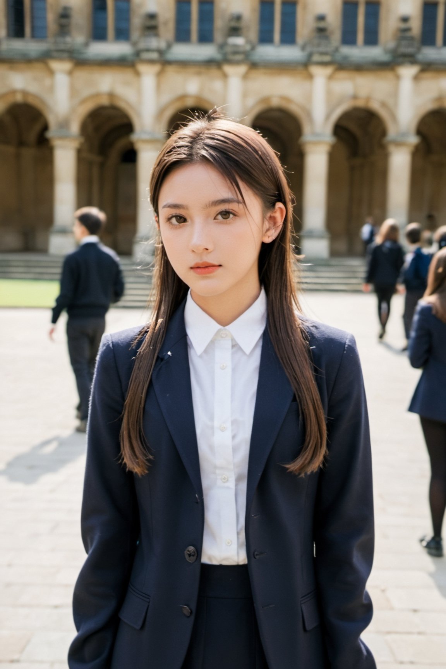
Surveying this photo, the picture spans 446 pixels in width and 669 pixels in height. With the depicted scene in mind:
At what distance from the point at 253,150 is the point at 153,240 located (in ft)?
1.84

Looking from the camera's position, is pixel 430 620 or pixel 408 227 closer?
pixel 430 620

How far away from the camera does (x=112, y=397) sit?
70.4 inches

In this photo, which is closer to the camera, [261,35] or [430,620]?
[430,620]

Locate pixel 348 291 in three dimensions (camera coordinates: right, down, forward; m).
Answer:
(3.78, -1.29, 20.44)

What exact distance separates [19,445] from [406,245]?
18702mm

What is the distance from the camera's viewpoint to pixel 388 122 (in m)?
23.8

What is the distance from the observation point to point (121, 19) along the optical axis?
24344 millimetres

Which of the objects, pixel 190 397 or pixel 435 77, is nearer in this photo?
pixel 190 397

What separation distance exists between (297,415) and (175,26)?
2517 centimetres

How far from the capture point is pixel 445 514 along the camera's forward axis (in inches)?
213

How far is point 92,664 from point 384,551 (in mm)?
3169

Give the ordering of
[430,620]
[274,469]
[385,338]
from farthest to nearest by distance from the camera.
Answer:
1. [385,338]
2. [430,620]
3. [274,469]

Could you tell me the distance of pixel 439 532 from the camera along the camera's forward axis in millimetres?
4523

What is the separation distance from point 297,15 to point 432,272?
73.9ft

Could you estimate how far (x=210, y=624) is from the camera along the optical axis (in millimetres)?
1688

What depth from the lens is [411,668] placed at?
321cm

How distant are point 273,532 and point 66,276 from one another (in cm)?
553

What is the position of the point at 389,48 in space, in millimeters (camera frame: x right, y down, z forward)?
(5867, -10087, 23953)

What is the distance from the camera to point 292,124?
94.5 ft

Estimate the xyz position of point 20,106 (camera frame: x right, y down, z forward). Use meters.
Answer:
(-8.11, -9.14, 27.20)

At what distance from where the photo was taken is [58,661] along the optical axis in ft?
10.6

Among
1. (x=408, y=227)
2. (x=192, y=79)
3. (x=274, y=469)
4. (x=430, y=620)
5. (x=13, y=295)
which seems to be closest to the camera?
(x=274, y=469)
